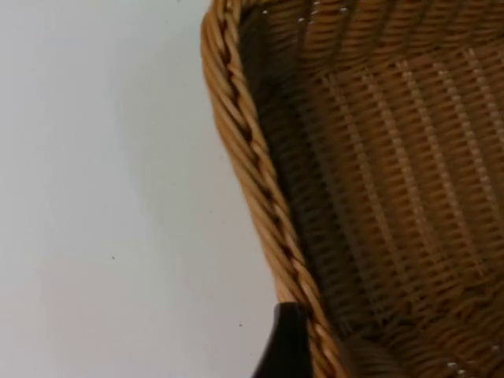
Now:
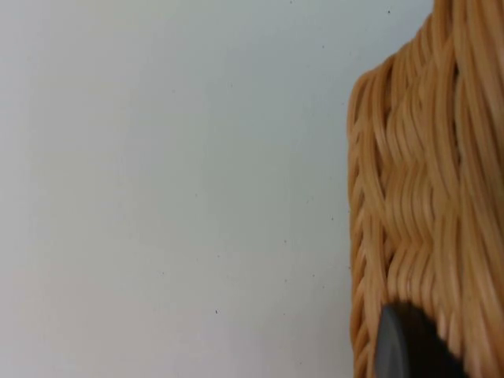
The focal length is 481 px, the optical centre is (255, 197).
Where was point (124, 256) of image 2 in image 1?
[14, 222]
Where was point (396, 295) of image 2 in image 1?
moved
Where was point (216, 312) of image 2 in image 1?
[113, 259]
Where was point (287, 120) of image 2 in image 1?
[156, 77]
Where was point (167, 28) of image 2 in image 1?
[25, 20]
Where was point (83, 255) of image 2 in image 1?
out of view
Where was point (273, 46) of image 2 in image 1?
[132, 14]
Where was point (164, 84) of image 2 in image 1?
[29, 68]
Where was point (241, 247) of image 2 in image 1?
[128, 199]
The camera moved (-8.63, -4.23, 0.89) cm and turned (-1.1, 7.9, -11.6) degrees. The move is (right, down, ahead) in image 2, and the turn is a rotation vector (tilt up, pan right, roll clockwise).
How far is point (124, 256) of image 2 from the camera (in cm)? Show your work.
In image 1: (14, 222)
Lens distortion: small
Corrected for the turn = (14, 222) rotated by (1.1, -7.9, 11.6) degrees = (-75, 154)
Disparity in x = -75 - 124 = -199 px
Pixels from centre = -75 - 255 = -330 px
Depth = (focal length * move right - pixels from centre * move ahead) / disparity = (481 * (-8.63) - (-330) * 0.89) / (-199) = (-4151.03 - (-293.7)) / (-199) = -3857.33 / (-199) = 19.4 cm
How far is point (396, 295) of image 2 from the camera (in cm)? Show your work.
In image 1: it moved, so can't triangulate
Depth by eye ~ 12.1 cm
